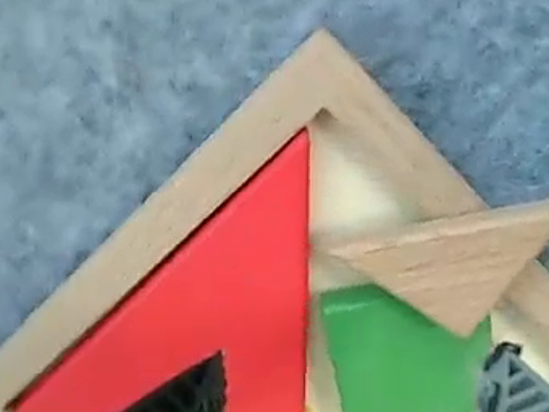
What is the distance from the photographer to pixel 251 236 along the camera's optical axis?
151 mm

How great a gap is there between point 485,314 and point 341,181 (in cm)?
4.2

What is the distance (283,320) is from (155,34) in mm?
65

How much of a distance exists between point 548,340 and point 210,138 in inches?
3.58

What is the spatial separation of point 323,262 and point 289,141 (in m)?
0.031

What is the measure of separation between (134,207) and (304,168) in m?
0.040

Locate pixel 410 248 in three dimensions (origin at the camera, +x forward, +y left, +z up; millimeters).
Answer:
(150, -28, -9)

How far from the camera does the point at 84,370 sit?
0.536 ft

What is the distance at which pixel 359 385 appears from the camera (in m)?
0.165

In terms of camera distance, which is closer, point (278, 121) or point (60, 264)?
point (278, 121)

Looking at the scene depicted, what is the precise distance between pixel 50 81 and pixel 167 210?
35 millimetres

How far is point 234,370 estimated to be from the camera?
0.536 feet

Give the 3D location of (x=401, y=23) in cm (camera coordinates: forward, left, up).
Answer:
(14.7, -2.5, 3.5)

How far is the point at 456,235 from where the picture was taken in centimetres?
14.9

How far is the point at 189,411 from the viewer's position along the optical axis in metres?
0.112

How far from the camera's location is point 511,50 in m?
0.148

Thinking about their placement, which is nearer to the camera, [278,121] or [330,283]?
[278,121]

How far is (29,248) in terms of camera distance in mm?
164

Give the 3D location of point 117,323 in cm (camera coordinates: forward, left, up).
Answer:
(15.9, 3.5, -2.6)

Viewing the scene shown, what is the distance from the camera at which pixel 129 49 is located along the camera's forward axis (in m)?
0.149
